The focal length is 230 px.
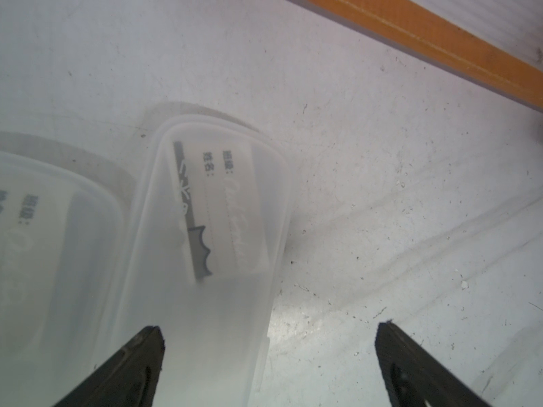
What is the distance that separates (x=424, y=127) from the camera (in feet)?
0.575

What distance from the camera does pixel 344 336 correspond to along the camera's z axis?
0.501 ft

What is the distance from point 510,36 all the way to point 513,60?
0.149ft

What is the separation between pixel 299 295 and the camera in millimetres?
140

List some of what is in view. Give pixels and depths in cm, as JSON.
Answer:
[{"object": "worktop", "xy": [366, 168], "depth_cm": 15.7}, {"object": "white label", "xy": [218, 208], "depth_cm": 11.9}]

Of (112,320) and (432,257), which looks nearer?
(112,320)

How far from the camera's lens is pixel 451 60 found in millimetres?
157

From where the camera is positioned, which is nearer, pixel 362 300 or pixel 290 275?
pixel 290 275

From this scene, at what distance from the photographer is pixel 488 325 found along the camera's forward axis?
20.9 cm

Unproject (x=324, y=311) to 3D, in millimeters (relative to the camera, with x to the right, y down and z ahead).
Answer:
(33, 64, 147)

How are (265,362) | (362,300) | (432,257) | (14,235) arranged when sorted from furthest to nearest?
1. (432,257)
2. (362,300)
3. (265,362)
4. (14,235)

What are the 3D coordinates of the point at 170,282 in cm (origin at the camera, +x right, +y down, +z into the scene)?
(-5.1, 3.7, 11.2)

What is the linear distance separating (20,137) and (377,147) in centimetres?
19.0

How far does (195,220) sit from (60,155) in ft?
0.209

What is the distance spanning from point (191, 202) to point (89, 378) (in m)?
0.071

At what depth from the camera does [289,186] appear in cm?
13.6

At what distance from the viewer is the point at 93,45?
0.325 feet

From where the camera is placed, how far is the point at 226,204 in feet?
0.396
